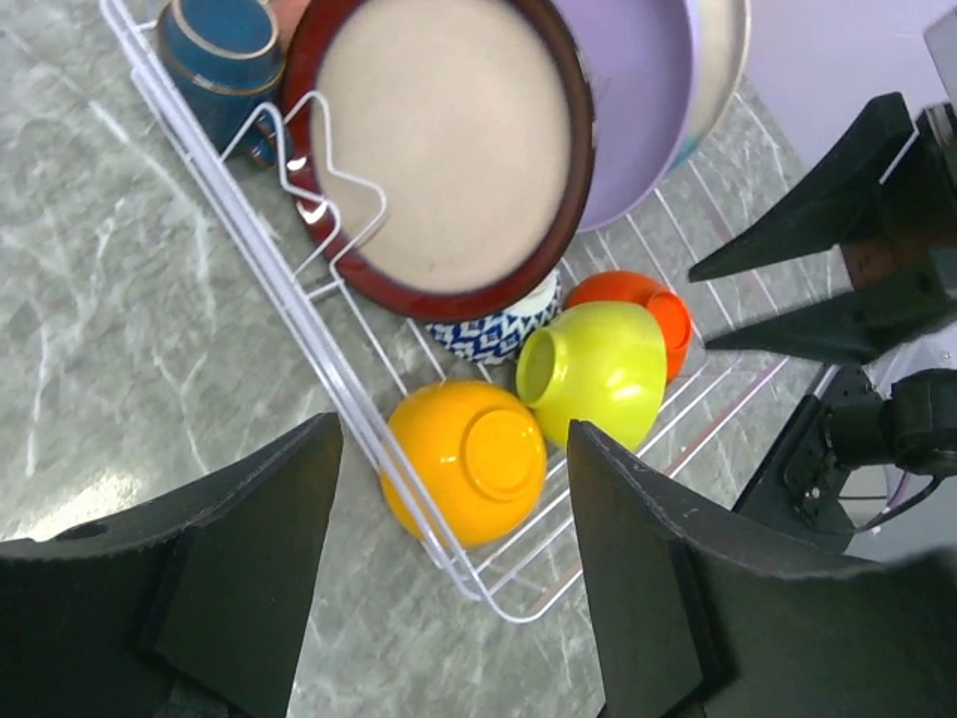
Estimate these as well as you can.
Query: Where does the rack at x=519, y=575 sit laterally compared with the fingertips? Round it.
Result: Right: 0.04 metres
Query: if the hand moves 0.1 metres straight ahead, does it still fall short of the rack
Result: No
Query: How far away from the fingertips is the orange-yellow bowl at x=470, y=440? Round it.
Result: 0.19 metres
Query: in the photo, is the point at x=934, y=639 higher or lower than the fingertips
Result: Lower
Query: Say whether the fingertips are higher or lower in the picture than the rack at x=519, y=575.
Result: Higher
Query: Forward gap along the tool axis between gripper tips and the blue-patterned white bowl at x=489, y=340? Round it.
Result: 0.18 metres
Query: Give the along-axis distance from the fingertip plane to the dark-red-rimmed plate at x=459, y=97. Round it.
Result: 0.23 metres
